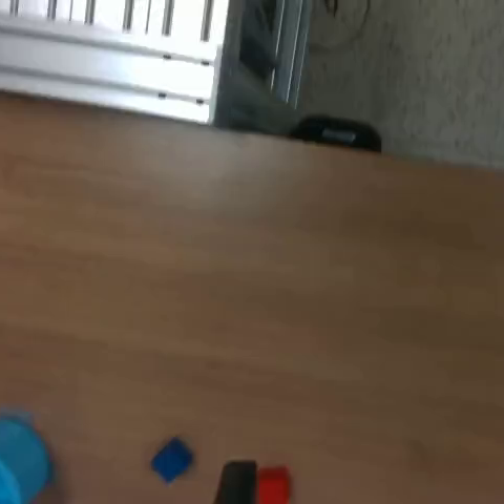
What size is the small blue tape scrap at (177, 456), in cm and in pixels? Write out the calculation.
Real size ≈ 3.5 cm
Edge pixels: (159, 475), (187, 446)
Apparent size = √((187 − 159)² + (475 − 446)²) = 40 px
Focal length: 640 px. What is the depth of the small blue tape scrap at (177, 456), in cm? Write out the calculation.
Distance from the camera = focal length × real size ÷ apparent size = 640 × 3.5 ÷ 40 = 56.0 cm
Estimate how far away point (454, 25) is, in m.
1.237
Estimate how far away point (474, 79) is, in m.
1.249
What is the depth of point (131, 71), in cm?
48.9
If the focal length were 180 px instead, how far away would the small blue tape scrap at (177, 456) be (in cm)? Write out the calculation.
Distance from the camera = focal length × real size ÷ apparent size = 180 × 3.5 ÷ 40 = 15.8 cm
